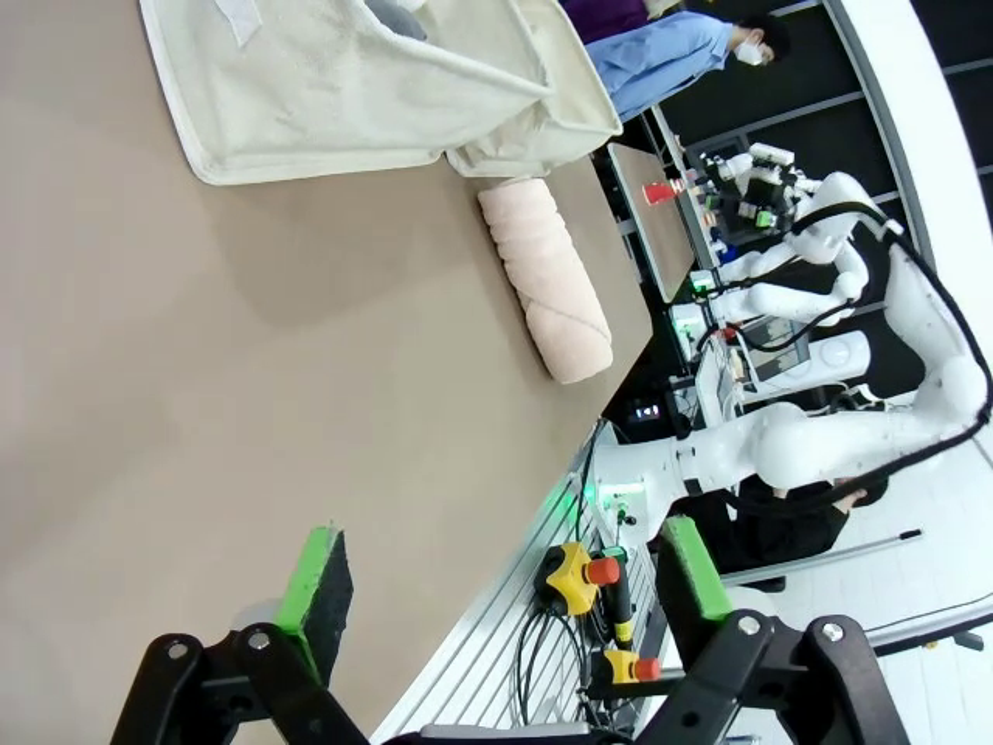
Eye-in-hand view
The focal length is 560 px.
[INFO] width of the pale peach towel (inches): 2.8
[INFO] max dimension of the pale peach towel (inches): 8.2
